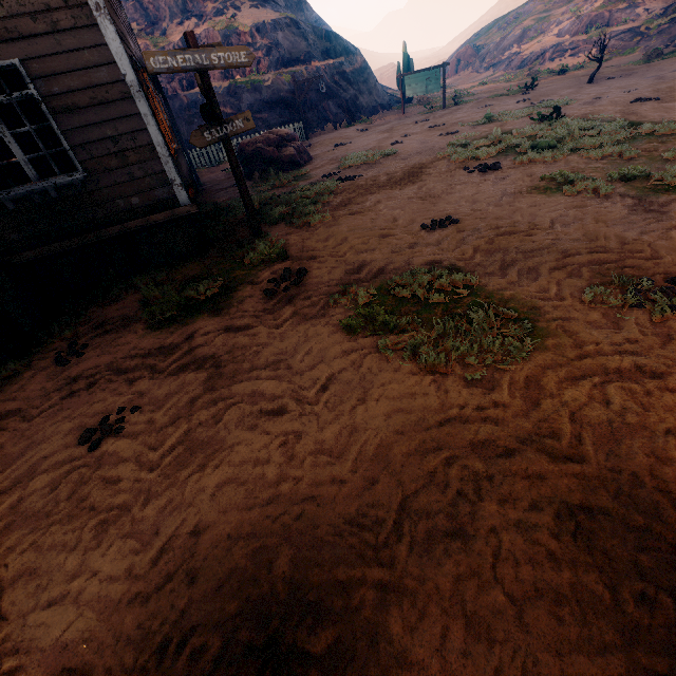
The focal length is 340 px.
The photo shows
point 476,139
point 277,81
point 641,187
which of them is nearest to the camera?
point 641,187

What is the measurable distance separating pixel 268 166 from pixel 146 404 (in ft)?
39.1

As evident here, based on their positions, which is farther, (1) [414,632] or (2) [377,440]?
(2) [377,440]

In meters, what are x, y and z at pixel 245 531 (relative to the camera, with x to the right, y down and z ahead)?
(-0.60, 1.27, 2.21)

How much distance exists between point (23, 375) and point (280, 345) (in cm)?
355

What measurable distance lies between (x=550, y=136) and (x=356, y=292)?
337 inches

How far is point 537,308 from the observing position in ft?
11.6

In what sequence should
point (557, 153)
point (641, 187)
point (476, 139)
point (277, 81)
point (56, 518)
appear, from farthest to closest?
point (277, 81), point (476, 139), point (557, 153), point (641, 187), point (56, 518)

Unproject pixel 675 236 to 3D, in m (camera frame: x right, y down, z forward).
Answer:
(4.12, -1.25, 4.13)

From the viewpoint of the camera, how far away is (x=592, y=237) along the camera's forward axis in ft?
15.0

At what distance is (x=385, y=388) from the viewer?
3043mm

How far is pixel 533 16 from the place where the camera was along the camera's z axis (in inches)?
1548

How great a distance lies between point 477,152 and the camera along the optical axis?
357 inches

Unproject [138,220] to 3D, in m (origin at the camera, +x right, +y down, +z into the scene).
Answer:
(-3.54, -2.09, 6.01)

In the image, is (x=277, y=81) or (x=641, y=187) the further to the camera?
(x=277, y=81)

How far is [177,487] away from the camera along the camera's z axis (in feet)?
8.43

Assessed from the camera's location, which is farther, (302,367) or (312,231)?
(312,231)

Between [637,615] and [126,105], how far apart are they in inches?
306

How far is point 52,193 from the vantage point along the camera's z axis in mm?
5469

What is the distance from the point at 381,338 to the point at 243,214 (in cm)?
667

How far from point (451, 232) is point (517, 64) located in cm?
3900

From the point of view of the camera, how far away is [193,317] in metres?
4.80

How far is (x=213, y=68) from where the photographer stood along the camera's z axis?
215 inches
